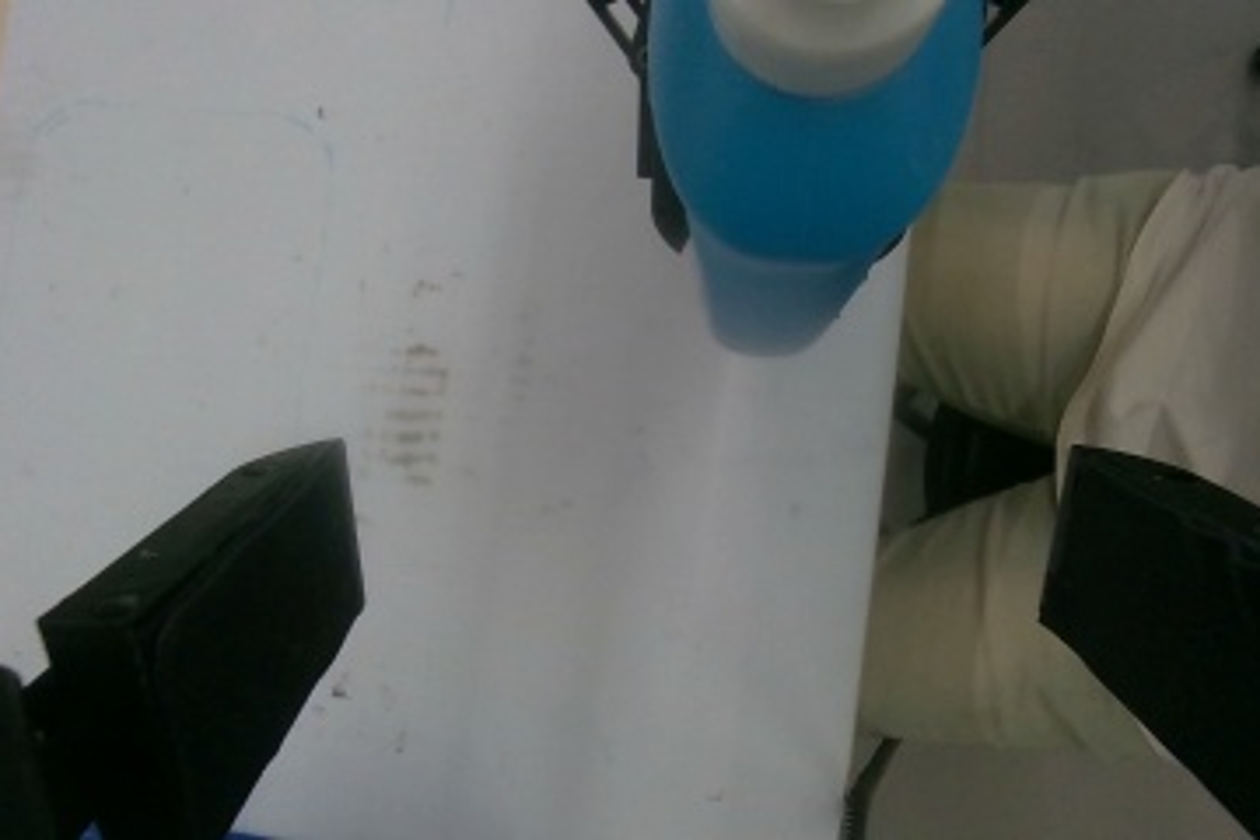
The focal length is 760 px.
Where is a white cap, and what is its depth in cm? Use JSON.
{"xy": [824, 33], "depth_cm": 9.4}
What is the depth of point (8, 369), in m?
0.41
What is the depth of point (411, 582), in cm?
38.8
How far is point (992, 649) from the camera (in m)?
0.47
